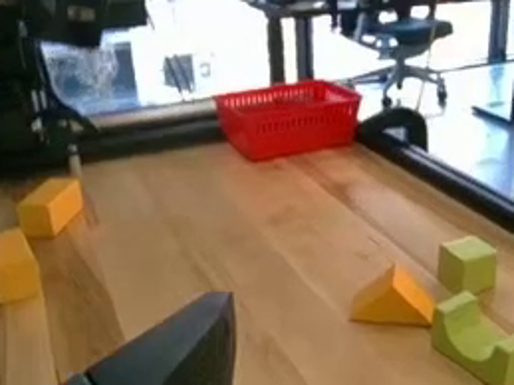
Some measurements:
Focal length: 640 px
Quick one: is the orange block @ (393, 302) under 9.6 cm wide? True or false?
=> true
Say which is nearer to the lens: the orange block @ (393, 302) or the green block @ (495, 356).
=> the green block
